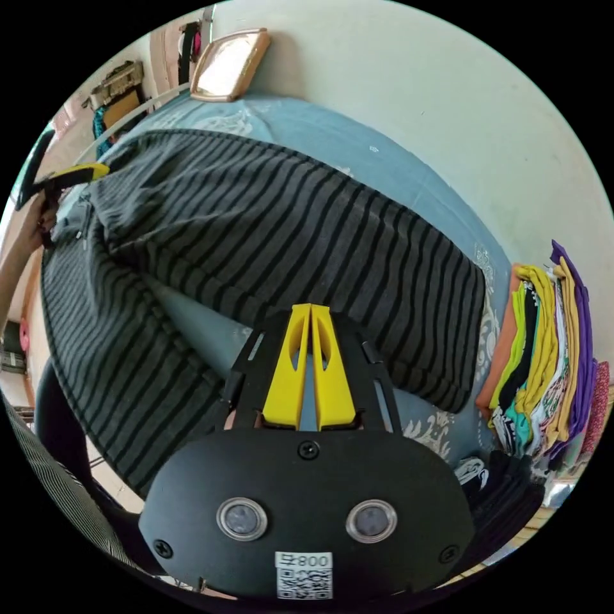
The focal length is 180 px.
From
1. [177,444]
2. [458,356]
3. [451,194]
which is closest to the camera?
[177,444]

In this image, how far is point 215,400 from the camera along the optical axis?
129 millimetres

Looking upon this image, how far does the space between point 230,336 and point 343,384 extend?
0.347 ft

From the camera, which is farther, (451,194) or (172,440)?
(451,194)

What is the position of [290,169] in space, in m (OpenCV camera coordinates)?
(-0.021, -0.167, 0.170)

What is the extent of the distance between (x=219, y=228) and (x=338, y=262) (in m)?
0.115

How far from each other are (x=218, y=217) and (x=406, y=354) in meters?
0.217

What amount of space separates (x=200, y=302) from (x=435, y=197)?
1.125ft

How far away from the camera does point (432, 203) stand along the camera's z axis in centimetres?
20.0

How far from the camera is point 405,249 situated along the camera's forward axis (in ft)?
0.545

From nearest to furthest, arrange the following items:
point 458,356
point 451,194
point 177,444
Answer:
point 177,444, point 458,356, point 451,194

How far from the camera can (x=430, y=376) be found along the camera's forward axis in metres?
0.144

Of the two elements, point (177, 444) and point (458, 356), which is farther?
point (458, 356)

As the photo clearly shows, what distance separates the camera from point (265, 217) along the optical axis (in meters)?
0.155

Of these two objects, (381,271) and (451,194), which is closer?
(381,271)

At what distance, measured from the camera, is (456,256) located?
0.177m

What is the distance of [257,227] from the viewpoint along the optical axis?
152 millimetres

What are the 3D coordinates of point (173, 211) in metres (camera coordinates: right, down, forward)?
(-0.160, -0.119, 0.155)

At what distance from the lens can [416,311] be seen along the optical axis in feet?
0.514

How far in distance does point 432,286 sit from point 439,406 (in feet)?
0.422

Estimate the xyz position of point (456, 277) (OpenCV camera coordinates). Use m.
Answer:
(0.183, -0.043, 0.175)

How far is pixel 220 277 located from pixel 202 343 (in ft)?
0.188

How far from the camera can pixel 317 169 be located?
0.568 feet
